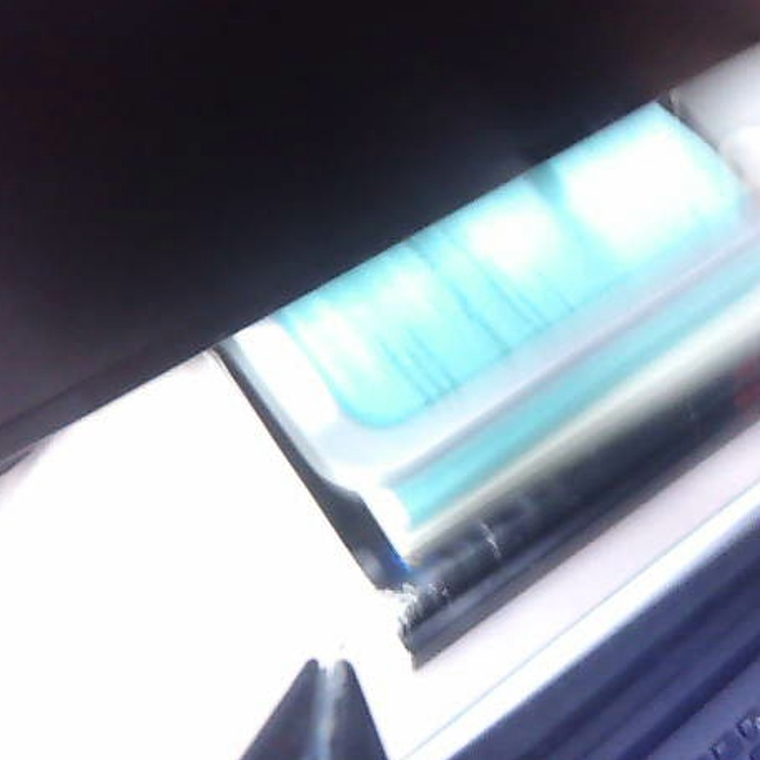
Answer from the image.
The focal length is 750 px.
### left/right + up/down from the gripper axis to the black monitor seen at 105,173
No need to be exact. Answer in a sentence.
To line the gripper up with the black monitor seen at 105,173 in its own frame, it should move 0.05 meters to the left and 0.04 meters up.

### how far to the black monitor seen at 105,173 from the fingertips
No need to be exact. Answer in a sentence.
The Euclidean distance from the gripper fingertips to the black monitor seen at 105,173 is 0.11 meters.

